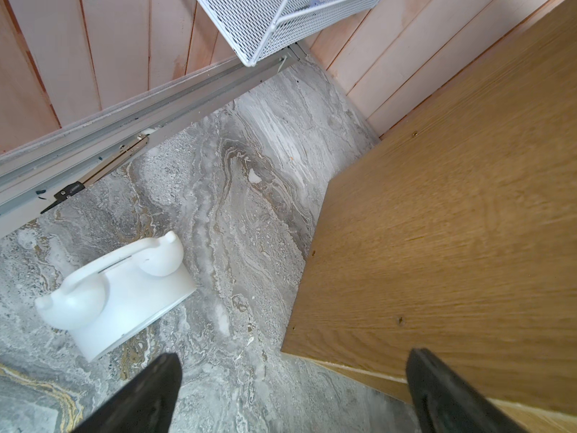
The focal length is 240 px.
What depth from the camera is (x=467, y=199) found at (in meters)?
0.171

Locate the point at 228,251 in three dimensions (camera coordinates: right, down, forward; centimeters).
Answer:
(-7.2, 4.0, 29.2)

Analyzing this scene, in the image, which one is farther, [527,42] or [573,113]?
[527,42]

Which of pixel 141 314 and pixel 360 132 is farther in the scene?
pixel 360 132

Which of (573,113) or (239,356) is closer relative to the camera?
(573,113)

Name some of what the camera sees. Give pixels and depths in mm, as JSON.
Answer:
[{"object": "white alarm clock", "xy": [115, 296], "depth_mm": 160}]

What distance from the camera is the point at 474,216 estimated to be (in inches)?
6.31

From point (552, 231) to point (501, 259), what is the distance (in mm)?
25

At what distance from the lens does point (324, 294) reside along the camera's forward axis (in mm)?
267

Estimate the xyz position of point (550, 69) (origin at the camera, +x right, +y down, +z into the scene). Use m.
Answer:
(0.180, -0.094, 0.164)

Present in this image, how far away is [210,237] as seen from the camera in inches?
11.31

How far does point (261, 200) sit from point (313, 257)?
102 millimetres

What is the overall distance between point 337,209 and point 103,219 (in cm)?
26.8

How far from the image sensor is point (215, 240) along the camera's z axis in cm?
28.8

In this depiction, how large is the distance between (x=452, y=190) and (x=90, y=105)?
0.394m

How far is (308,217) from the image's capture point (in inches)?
14.45

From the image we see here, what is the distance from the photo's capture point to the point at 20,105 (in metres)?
0.239

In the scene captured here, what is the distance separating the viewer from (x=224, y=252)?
0.949ft
